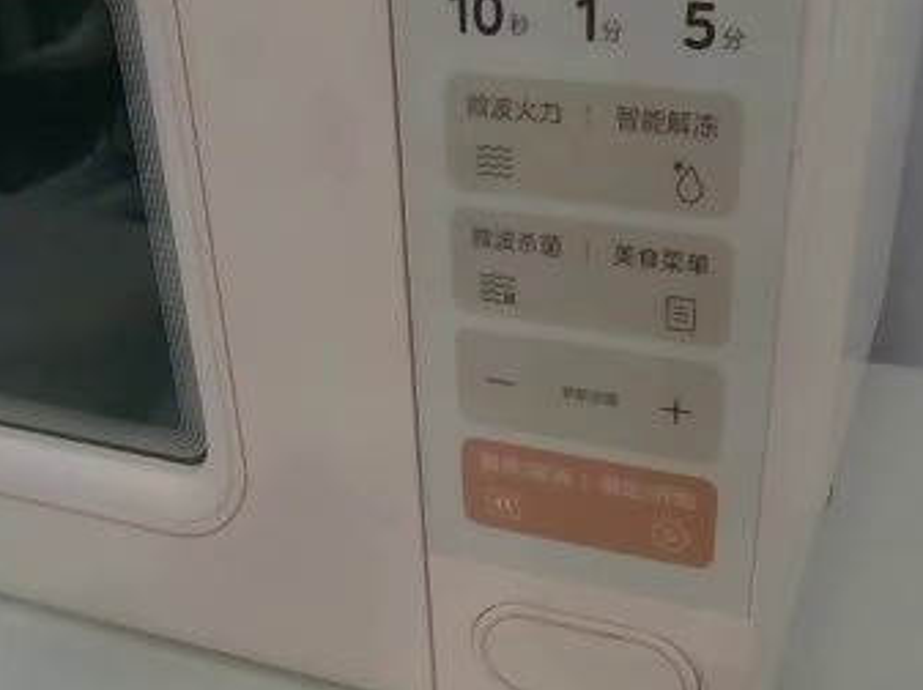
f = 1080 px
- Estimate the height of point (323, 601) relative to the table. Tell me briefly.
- Relative to the table, the height of point (323, 601) is 1.5 inches.
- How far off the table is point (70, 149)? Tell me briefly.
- Measured up from the table, point (70, 149) is at 6.1 inches.
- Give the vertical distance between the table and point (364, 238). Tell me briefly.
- Measured up from the table, point (364, 238) is at 5.6 inches.
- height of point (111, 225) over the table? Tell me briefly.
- Relative to the table, the height of point (111, 225) is 5.4 inches.
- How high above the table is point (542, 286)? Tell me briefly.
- Point (542, 286) is 5.4 inches above the table.
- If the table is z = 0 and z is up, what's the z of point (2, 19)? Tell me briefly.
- Point (2, 19) is 7.2 inches above the table.
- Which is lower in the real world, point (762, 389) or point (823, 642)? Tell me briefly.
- Of point (762, 389) and point (823, 642), point (823, 642) is lower.
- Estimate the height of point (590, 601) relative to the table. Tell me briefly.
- Point (590, 601) is 2.2 inches above the table.
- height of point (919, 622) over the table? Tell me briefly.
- Relative to the table, the height of point (919, 622) is 0.0 inches.
